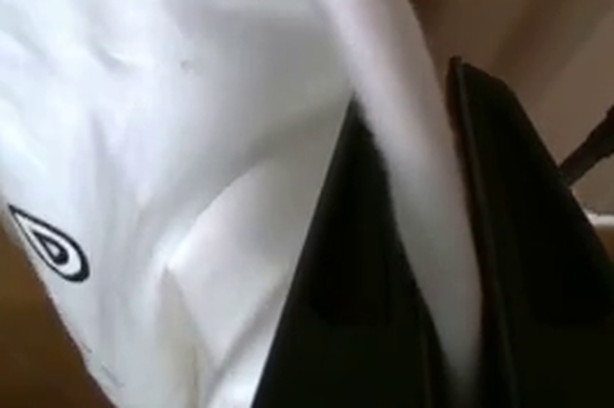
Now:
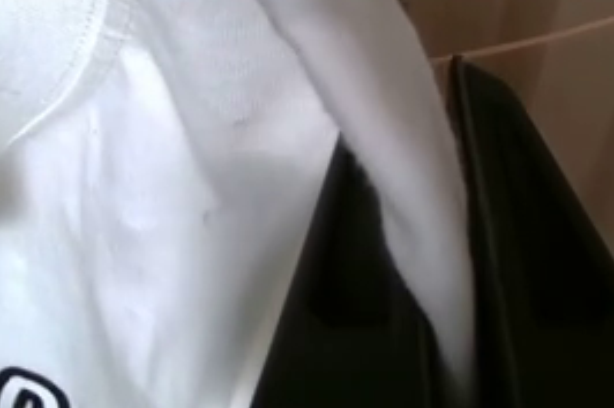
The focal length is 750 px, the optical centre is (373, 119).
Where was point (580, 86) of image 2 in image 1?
out of view
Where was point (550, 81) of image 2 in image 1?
out of view
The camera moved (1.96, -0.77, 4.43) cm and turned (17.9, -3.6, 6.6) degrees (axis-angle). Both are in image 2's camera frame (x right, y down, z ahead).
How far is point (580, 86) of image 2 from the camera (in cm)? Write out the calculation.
Same point in image 1: out of view, so can't triangulate
Depth by eye ≈ 89.2 cm
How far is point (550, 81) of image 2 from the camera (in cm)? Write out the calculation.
Same point in image 1: out of view, so can't triangulate
Depth by eye ≈ 91.1 cm
